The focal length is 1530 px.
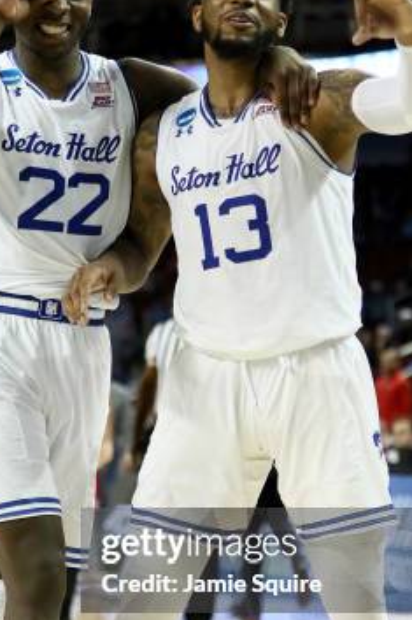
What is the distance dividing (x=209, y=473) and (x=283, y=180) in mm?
737

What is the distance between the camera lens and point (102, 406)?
3.92 meters

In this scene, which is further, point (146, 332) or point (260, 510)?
point (146, 332)

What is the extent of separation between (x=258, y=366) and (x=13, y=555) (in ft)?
2.50

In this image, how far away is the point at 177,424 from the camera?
12.5 ft

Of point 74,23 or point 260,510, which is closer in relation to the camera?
point 74,23

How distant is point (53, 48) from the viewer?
394 centimetres

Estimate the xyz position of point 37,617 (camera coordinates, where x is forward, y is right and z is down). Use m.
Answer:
(3.46, -0.38, 0.70)

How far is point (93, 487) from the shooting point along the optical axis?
13.0 feet

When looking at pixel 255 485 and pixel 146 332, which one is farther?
pixel 146 332

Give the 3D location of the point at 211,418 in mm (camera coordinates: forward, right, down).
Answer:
(3761, 13, 267)

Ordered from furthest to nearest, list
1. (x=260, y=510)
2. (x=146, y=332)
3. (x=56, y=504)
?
(x=146, y=332), (x=260, y=510), (x=56, y=504)

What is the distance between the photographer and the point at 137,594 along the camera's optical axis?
3785 mm

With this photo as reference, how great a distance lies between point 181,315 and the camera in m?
3.89

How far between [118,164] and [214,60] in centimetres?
37

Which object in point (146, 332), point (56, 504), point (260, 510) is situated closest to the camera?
point (56, 504)

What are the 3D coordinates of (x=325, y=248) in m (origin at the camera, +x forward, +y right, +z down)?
(3.79, 0.29, -0.15)

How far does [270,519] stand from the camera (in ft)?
27.6

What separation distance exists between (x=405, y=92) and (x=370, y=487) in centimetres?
94

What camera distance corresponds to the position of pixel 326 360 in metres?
3.76

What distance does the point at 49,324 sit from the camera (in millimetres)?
3821

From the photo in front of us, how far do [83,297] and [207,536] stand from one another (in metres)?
0.66

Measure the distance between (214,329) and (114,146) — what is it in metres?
0.58
